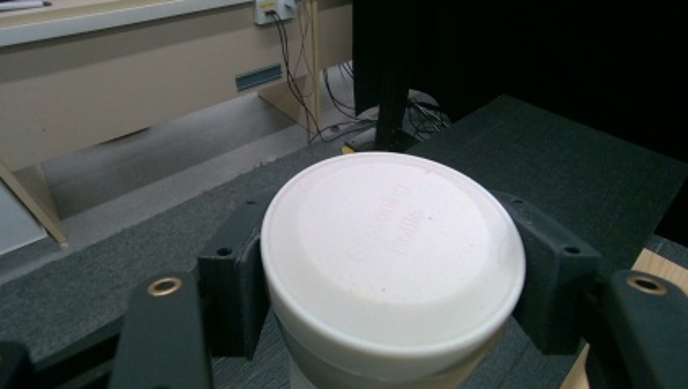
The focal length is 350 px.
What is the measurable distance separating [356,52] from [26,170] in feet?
4.337

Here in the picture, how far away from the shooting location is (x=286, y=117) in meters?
2.064

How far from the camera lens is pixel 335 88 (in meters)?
2.130

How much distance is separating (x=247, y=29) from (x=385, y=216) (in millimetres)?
1444

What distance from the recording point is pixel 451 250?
0.073 meters

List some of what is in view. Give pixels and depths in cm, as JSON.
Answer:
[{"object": "lid", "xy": [393, 243], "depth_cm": 7.3}]

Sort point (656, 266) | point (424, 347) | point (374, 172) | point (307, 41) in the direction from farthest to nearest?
point (307, 41), point (656, 266), point (374, 172), point (424, 347)

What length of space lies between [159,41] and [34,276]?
0.952 meters

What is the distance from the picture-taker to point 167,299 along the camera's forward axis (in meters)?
0.064

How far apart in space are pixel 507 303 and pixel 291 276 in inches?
1.62

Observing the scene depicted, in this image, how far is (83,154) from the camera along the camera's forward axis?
177.7 centimetres

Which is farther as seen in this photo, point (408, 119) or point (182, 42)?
point (408, 119)

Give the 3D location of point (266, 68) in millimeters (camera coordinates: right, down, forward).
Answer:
(-325, -531, 1476)

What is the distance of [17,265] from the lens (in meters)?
1.236

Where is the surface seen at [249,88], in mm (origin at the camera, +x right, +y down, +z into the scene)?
(-401, -451, 1483)

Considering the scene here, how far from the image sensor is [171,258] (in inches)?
52.62

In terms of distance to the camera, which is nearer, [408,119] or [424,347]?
[424,347]

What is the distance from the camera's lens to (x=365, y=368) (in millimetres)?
61
